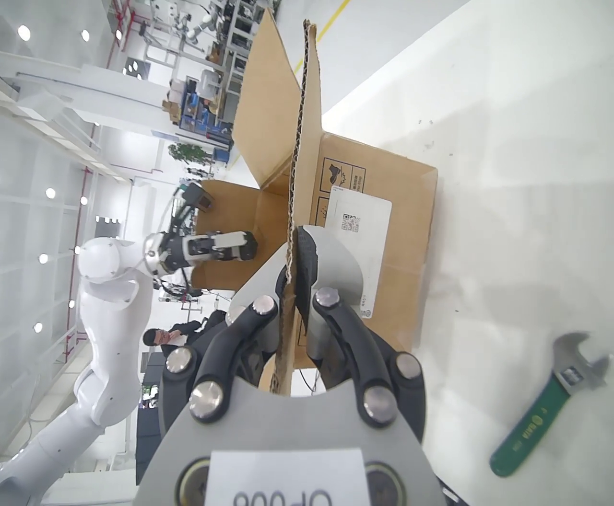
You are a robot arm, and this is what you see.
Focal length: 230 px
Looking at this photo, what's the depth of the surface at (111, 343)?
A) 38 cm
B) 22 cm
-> A
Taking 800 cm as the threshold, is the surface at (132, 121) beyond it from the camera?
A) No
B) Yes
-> A
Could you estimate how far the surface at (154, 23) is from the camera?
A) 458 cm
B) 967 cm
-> A
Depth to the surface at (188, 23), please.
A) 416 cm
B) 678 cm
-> A
